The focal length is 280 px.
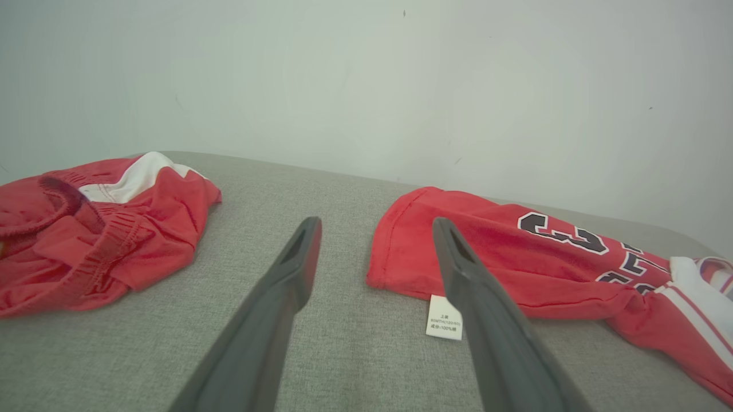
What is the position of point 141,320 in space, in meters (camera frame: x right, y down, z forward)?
(-0.153, 0.071, 0.183)

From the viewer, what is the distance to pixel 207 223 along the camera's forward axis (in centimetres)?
27.5

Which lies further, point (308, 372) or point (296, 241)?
point (308, 372)

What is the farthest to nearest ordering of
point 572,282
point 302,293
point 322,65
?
point 322,65 > point 572,282 > point 302,293

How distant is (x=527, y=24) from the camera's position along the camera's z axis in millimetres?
495

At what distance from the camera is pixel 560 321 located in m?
0.236

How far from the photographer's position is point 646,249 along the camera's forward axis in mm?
380

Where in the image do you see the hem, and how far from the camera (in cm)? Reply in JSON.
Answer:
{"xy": [385, 248], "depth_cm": 25.5}

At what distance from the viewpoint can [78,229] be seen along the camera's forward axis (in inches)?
8.39

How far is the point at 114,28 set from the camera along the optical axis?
478 mm

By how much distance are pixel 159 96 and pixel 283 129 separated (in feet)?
0.821

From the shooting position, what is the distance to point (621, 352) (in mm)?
221

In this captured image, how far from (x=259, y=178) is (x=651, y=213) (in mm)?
966

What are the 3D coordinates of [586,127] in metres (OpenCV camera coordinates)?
(0.483, -0.199, 0.593)

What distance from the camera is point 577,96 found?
0.559m

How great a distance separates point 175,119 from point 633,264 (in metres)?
0.761

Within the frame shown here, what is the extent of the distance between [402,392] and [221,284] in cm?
15.4

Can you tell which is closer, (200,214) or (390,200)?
(200,214)
